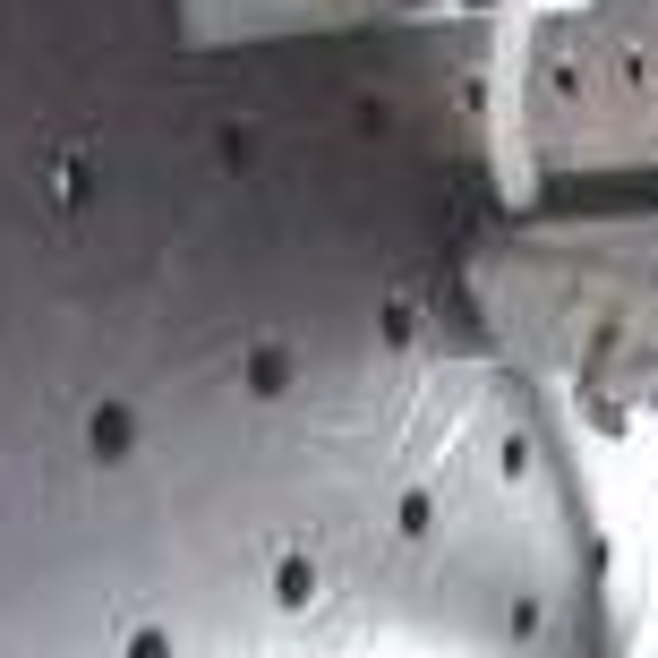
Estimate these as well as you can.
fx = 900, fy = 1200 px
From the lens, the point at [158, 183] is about 11.4 cm away.
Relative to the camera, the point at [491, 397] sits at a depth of 15.4 cm.
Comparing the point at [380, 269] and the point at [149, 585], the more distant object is the point at [380, 269].
